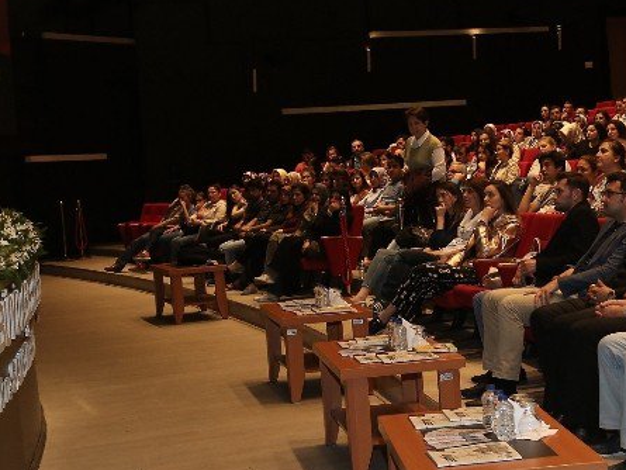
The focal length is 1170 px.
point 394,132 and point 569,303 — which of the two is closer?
point 569,303

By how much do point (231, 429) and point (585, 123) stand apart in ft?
22.2

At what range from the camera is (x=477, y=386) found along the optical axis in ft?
18.9

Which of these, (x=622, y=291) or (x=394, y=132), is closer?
(x=622, y=291)

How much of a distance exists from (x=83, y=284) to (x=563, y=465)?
37.2 feet

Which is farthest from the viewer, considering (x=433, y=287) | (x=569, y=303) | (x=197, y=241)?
(x=197, y=241)

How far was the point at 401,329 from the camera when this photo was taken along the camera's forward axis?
525 cm

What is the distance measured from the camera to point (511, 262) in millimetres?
6723

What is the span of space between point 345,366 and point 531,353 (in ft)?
6.21

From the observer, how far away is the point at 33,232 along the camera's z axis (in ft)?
21.6

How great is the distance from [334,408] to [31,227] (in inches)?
92.4

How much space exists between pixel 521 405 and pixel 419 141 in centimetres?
605

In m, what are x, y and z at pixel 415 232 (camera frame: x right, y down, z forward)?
(0.72, -0.01, 8.22)

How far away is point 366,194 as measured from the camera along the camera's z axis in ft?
37.1

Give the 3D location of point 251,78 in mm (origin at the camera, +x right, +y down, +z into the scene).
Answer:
(-877, -2225, 16643)

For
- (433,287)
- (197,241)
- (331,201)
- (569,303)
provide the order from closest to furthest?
1. (569,303)
2. (433,287)
3. (331,201)
4. (197,241)

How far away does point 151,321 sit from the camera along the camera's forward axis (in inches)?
404

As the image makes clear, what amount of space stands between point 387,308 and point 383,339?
5.64ft

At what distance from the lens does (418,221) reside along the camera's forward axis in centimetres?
847

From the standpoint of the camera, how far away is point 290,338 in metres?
6.65

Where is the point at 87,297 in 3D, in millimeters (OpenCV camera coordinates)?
(-2392, 667, 12444)

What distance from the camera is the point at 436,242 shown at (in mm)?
7949

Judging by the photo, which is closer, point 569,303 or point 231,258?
point 569,303
